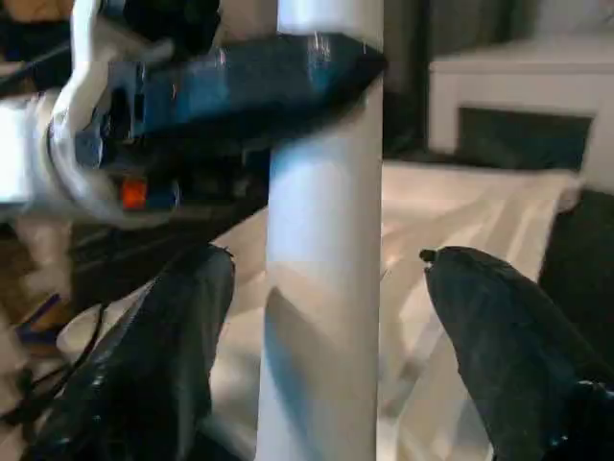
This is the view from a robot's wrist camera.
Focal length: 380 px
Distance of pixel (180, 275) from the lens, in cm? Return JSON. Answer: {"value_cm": 7.7}
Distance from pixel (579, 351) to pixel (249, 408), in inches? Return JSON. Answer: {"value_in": 10.3}
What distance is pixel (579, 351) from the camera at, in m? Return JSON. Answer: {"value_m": 0.063}
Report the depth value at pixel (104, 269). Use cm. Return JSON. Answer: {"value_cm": 50.9}
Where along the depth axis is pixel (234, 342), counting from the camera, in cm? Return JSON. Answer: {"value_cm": 34.4}
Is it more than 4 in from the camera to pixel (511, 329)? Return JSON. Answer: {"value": false}
